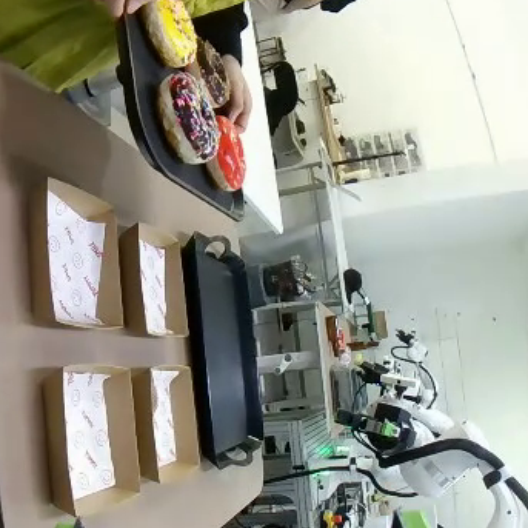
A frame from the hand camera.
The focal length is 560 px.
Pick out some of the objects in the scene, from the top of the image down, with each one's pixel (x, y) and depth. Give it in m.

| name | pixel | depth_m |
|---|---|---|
| brown cardboard box | [110, 297] | 0.641 |
| brown cardboard box | [177, 320] | 0.820 |
| black rectangular tray | [223, 367] | 0.983 |
| brown cardboard box | [117, 387] | 0.619 |
| brown cardboard box | [188, 448] | 0.803 |

